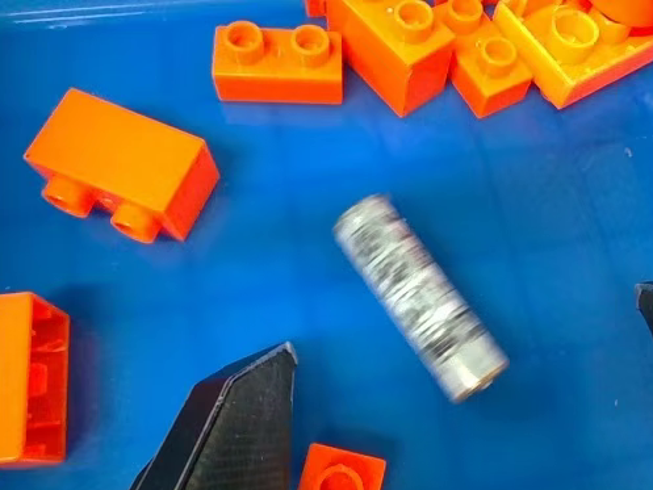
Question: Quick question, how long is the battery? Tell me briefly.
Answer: 5.1 centimetres end to end.

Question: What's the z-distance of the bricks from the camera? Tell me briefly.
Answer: The depth is 11.2 centimetres.

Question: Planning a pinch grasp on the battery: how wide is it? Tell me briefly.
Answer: About 1.5 centimetres across.

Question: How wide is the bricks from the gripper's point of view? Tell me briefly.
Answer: 2.3 centimetres or so.

